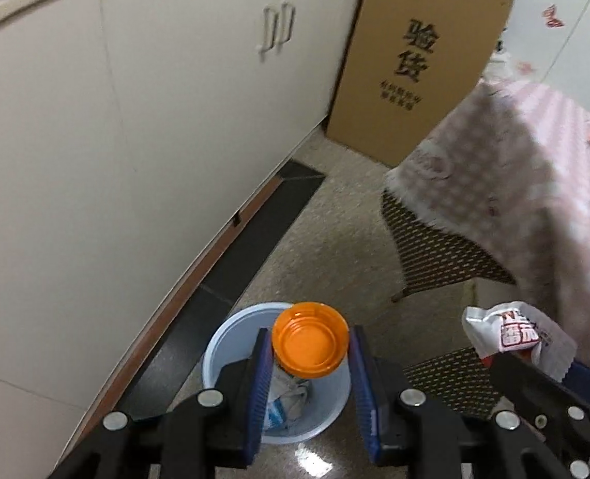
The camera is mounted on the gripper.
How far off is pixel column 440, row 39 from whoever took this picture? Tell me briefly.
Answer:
Roughly 781 mm.
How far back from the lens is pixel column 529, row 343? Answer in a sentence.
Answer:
The depth is 108 mm.
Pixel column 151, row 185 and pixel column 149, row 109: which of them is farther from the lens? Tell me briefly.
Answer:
Pixel column 151, row 185.
